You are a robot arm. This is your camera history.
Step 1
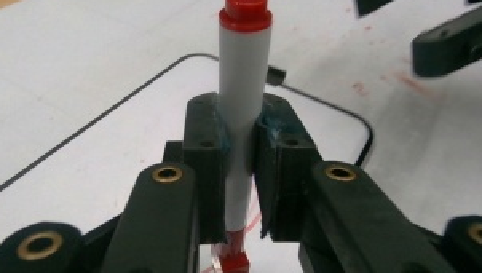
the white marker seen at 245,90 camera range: 9 cm
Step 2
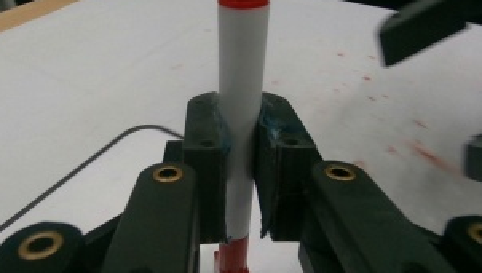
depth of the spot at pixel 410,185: 20 cm
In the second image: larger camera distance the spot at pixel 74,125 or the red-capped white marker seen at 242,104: The spot at pixel 74,125
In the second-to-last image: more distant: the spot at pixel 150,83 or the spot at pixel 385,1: The spot at pixel 150,83
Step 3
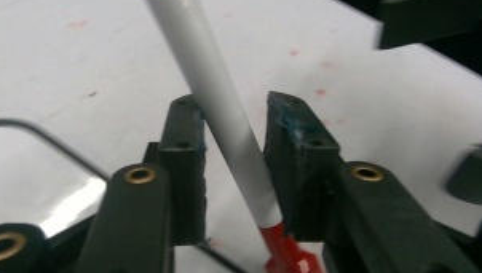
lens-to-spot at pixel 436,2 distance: 14 cm
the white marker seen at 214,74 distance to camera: 8 cm
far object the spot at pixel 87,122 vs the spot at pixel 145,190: The spot at pixel 87,122
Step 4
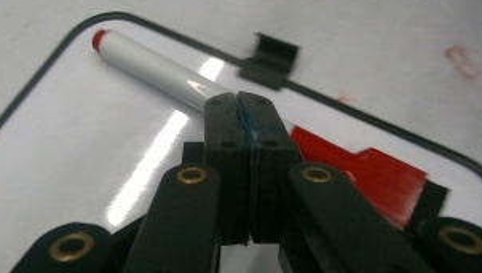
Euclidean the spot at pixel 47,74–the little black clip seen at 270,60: 8 cm
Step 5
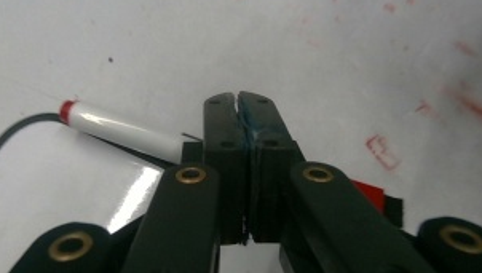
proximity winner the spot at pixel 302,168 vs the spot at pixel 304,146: The spot at pixel 302,168
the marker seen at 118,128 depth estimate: 13 cm
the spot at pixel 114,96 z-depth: 14 cm
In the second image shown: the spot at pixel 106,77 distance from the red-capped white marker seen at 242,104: 21 cm
